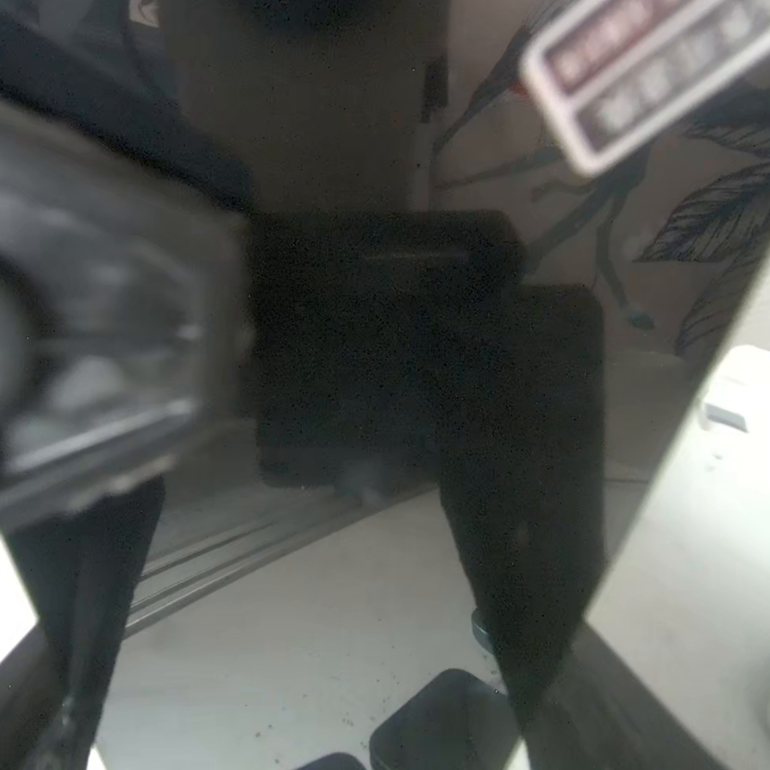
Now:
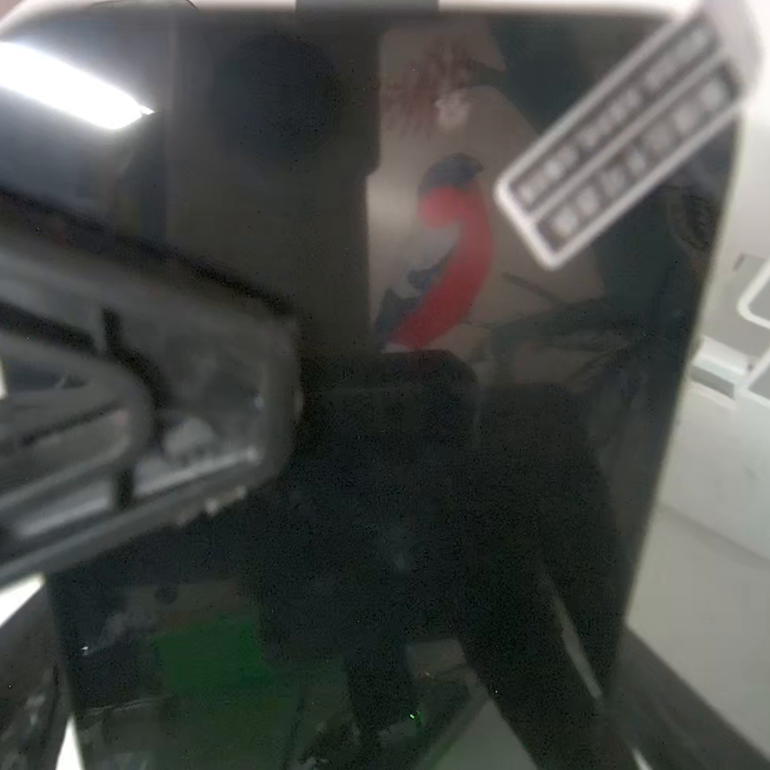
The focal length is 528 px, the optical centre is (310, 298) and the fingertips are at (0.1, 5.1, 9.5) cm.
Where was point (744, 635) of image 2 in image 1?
[625, 587]
